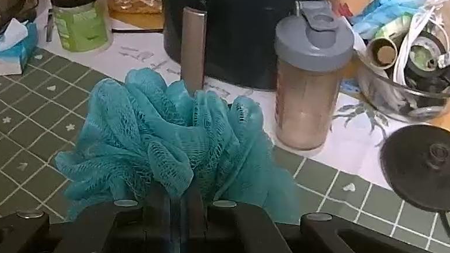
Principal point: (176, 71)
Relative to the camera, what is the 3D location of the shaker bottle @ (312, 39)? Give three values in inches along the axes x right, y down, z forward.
(5.5, -1.5, 16.6)

